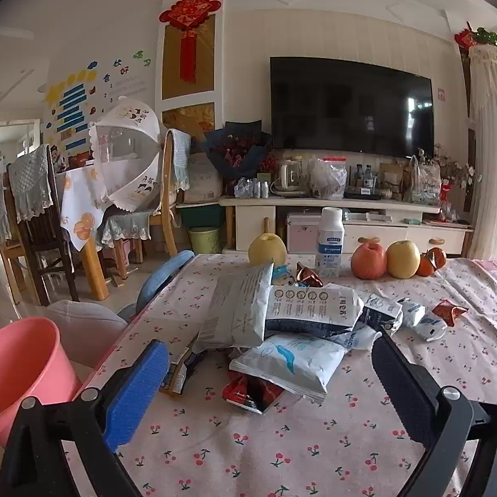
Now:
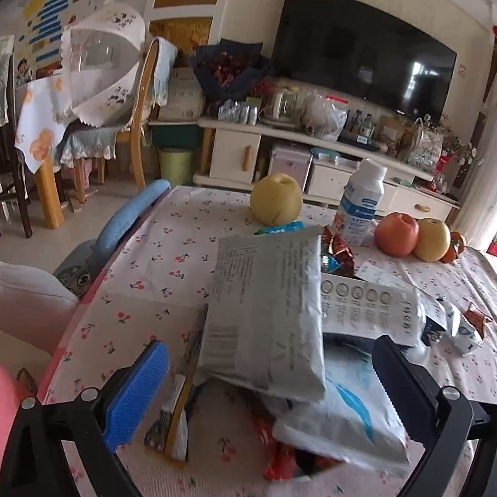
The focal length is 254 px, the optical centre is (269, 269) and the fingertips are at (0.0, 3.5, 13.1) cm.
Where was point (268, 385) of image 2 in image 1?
[232, 344]
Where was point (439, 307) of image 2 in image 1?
[396, 305]
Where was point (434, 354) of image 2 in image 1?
[392, 340]
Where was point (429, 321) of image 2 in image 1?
[376, 313]
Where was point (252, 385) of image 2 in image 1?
[223, 345]
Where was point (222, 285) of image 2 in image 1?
[214, 299]
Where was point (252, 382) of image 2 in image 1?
[224, 344]
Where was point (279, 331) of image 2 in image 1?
[238, 313]
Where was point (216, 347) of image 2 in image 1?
[206, 329]
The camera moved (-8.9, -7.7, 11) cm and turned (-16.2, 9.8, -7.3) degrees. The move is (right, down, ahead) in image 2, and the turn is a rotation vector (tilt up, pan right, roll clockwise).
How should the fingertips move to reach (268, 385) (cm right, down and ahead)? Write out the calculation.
Match in image 1: (232, 344)
Lens distortion: small
Without the rotation = (232, 344) rotated by (16.2, -9.8, 7.3) degrees = (183, 264)
Shift in y = 264 - 385 = -121 px
Pixels from centre = 264 - 269 = -5 px
Depth = (focal length × move down - pixels from centre × move ahead) / shift = (254 × (-7.7) - (-5) × 11) / (-121) = (-1955.8 - (-55)) / (-121) = -1900.8 / (-121) = 15.7 cm
Right of the camera ≈ 0.0 cm
Down from the camera ≈ 7.8 cm
Offset = (right, down, depth) - fingertips = (0.0, 7.8, 15.7) - (0.0, 3.5, 13.1) = (0.0, 4.3, 2.6) cm
If I closed now, would that point be between the fingertips? no
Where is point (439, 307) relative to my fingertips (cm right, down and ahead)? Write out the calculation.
Match in image 1: (396, 305)
Lens distortion: too large to triangulate
Depth by eye ≈ 26.3 cm
Right of the camera ≈ 21.4 cm
Down from the camera ≈ 4.8 cm
Offset = (right, down, depth) - fingertips = (21.4, 4.8, 26.3) - (0.0, 3.5, 13.1) = (21.4, 1.3, 13.2) cm
If I closed now, would that point be between the fingertips? no
